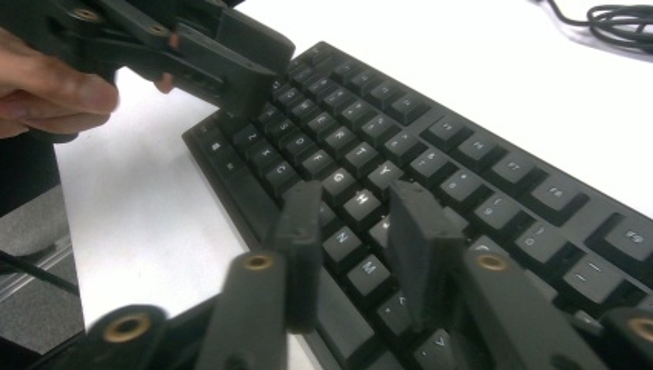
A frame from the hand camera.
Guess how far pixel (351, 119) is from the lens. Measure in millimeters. Approximately 190 millimeters.
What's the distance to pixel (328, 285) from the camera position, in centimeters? Looks like 13.9 centimeters.
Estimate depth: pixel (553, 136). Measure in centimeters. Its depth is about 17.8 centimeters.
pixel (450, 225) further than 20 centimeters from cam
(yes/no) No.
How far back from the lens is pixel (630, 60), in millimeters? Approximately 196 millimeters.
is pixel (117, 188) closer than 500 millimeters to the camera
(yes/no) Yes.
